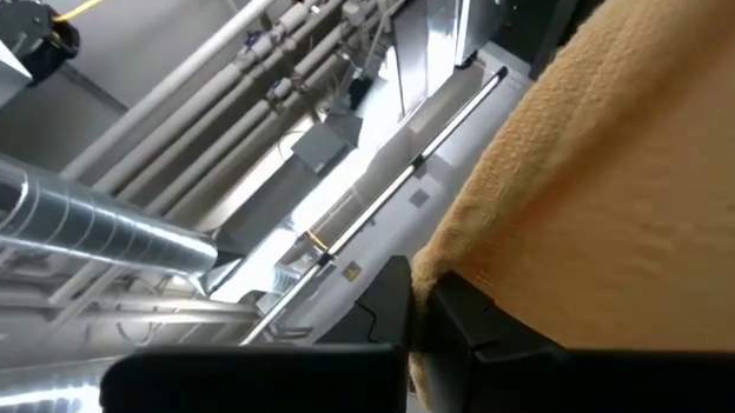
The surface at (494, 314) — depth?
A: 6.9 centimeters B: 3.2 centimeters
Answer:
A
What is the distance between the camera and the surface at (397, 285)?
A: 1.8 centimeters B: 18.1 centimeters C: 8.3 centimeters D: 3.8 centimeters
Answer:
C
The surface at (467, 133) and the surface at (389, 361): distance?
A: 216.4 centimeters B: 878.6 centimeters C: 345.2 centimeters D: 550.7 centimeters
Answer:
C
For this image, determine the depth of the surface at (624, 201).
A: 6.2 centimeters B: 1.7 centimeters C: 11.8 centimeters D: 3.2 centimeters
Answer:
C
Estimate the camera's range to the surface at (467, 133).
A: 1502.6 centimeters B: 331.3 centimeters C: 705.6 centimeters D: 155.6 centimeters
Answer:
B
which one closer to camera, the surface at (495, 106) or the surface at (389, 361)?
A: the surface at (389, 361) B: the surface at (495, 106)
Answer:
A
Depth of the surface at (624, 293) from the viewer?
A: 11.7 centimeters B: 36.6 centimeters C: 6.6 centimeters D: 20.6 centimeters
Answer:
A
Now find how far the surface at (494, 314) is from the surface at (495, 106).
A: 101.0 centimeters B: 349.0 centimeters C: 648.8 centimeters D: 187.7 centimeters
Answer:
B
